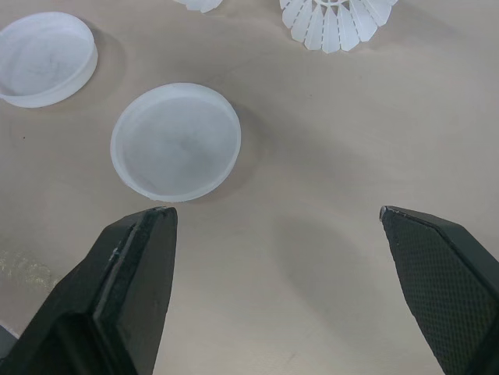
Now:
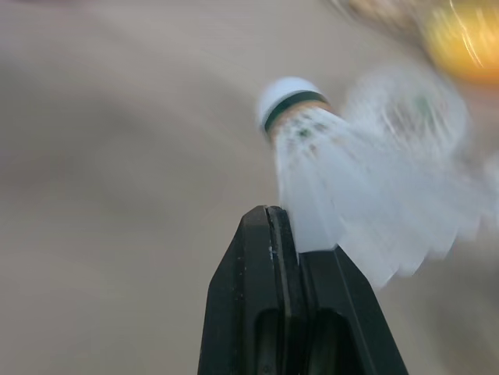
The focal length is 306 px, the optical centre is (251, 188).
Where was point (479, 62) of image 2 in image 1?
out of view
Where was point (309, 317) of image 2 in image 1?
on the gripper
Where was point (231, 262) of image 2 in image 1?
on the gripper
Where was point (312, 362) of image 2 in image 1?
on the gripper
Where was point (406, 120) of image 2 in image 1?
out of view
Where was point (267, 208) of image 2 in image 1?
on the gripper
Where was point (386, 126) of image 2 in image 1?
out of view
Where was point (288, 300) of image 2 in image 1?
on the gripper
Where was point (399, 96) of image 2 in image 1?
out of view
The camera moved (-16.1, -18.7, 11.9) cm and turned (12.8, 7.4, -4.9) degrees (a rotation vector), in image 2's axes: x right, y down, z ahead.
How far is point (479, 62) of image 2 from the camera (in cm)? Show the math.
In image 1: out of view, so can't triangulate
Depth by eye ≈ 21.4 cm
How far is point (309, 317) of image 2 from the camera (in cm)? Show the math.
In image 1: it moves with the camera, so can't triangulate
Depth by eye ≈ 5.8 cm
